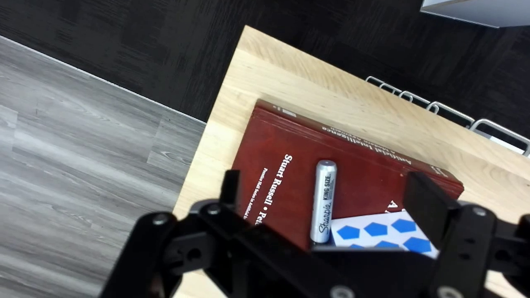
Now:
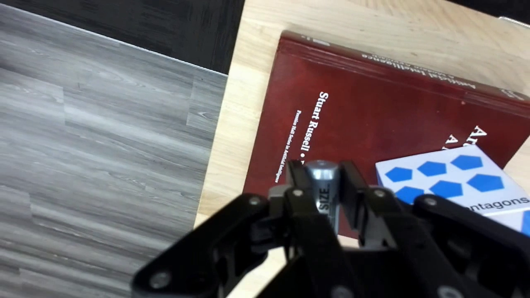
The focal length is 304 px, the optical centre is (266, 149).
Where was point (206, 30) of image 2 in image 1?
[180, 75]
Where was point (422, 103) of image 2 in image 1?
[369, 172]
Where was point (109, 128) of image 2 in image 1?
[62, 159]
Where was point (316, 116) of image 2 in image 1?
[280, 175]
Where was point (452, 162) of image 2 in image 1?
[392, 224]
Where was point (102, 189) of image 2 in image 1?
[41, 224]
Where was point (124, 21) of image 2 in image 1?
[98, 56]
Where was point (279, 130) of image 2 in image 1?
[246, 184]
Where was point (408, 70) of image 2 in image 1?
[359, 144]
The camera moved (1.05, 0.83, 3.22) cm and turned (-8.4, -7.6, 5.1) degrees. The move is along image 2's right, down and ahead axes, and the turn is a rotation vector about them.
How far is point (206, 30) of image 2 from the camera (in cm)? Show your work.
In image 1: (180, 75)
Lens distortion: small
With the camera's turn undone = (180, 75) rotated by (8.4, 7.6, -5.1) degrees = (211, 35)
Shift in x = 211 - 206 = 5 px, too small to triangulate
Estimated depth ≈ 112.7 cm
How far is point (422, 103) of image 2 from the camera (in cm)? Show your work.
In image 1: (369, 172)
Lens distortion: small
With the camera's turn undone = (369, 172) rotated by (8.4, 7.6, -5.1) degrees = (416, 116)
Shift in y = 116 - 103 = 13 px
Pixels from centre = 116 - 149 = -33 px
Depth = (focal length · move down - pixels from centre · move ahead) / shift = (304 · 0.83 - (-33) · 3.22) / 13 = (252.32 - (-106.26)) / 13 = 358.58 / 13 = 27.6 cm
